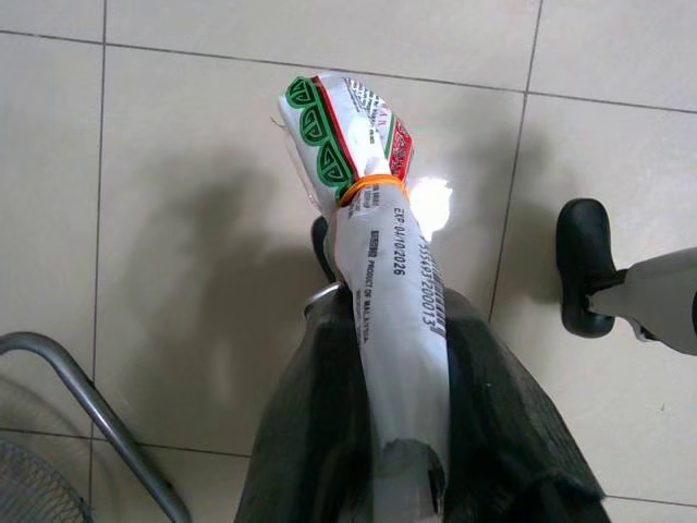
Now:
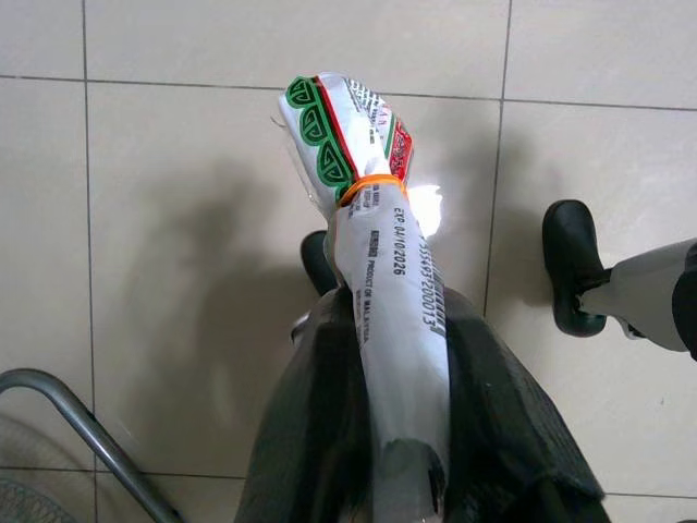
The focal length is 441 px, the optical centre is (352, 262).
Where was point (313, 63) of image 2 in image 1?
[333, 44]
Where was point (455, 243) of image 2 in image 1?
[467, 235]
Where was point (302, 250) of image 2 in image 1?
[312, 230]
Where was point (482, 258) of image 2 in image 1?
[493, 253]
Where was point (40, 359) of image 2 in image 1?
[43, 324]
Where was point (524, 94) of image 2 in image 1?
[549, 88]
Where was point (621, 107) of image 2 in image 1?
[647, 107]
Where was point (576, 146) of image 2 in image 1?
[597, 144]
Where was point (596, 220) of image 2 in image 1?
[612, 220]
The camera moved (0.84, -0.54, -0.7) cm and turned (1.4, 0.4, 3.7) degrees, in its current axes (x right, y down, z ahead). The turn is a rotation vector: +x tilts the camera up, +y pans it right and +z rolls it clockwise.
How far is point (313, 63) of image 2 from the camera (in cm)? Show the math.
Same point in image 1: (333, 44)
Lens distortion: small
Corrected for the turn = (333, 44) rotated by (-1.4, -0.4, -3.7) degrees = (317, 59)
Parallax in x = 317 - 313 = 4 px, too small to triangulate
Depth by eye ≈ 59.6 cm
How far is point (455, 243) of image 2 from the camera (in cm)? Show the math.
Same point in image 1: (467, 235)
Lens distortion: small
Corrected for the turn = (467, 235) rotated by (-1.4, -0.4, -3.7) degrees = (462, 239)
Parallax in x = 462 - 455 = 7 px, too small to triangulate
Depth by eye ≈ 62.9 cm
